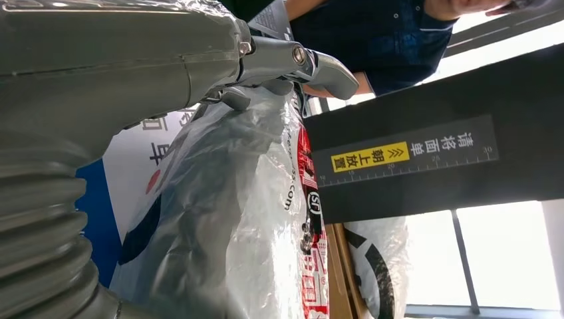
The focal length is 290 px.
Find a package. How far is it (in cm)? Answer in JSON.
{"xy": [376, 237], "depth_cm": 40.2}
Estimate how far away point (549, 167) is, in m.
0.263
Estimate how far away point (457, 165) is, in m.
0.295
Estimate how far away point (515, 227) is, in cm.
201.3
